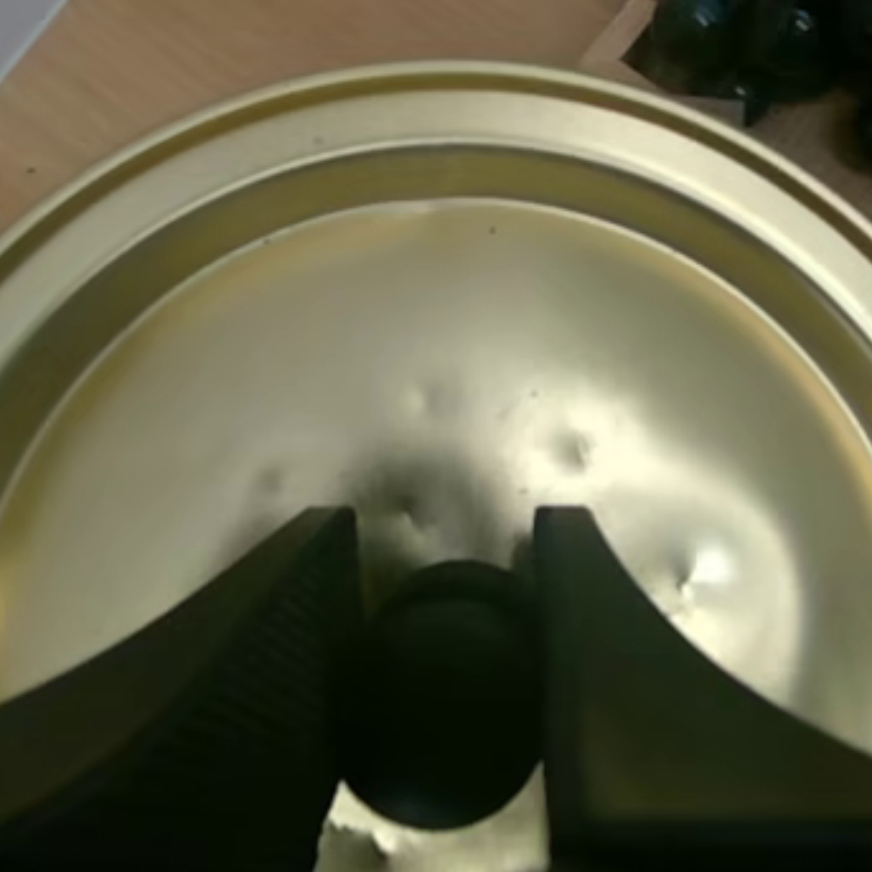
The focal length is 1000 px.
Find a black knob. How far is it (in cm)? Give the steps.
Position in the image: (443, 687)
Endpoints: (441, 563), (441, 830)
Span in pixels = 830 - 563 = 267 px
True span ≈ 3.1 cm
Depth = focal length * true span / span in pixels = 1000 * 3.1 / 267 = 11.6 cm
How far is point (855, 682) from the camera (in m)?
0.138
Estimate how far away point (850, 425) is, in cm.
14.2
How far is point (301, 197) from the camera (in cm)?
14.4
